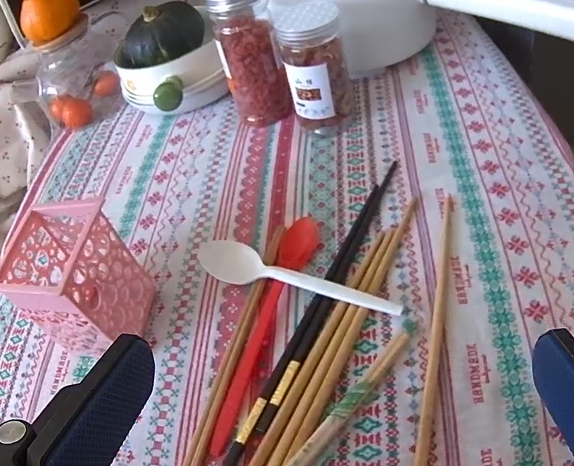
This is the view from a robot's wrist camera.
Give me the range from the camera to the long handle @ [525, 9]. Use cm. 34.0
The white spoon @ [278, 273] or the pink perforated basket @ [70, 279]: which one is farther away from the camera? white spoon
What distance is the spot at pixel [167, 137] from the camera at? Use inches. 19.3
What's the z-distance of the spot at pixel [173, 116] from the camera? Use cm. 51.6
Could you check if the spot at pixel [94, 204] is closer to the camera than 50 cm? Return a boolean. true
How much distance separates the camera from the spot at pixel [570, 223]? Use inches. 11.7
